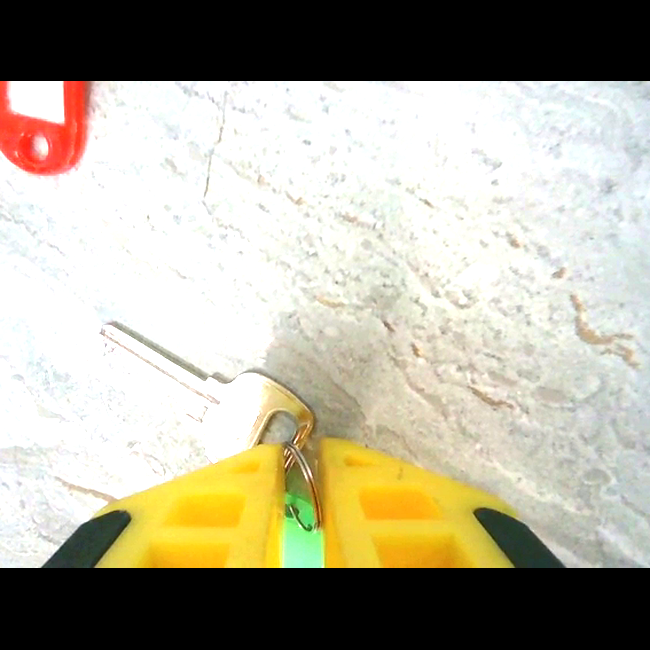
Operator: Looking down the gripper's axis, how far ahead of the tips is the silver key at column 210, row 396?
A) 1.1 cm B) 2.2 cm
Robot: A
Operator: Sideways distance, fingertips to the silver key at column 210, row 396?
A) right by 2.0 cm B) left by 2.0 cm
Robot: B
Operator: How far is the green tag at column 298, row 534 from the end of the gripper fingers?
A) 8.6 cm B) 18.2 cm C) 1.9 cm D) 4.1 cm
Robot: C
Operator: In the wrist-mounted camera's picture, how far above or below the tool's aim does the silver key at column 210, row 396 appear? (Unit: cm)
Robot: Up by 0.9 cm.
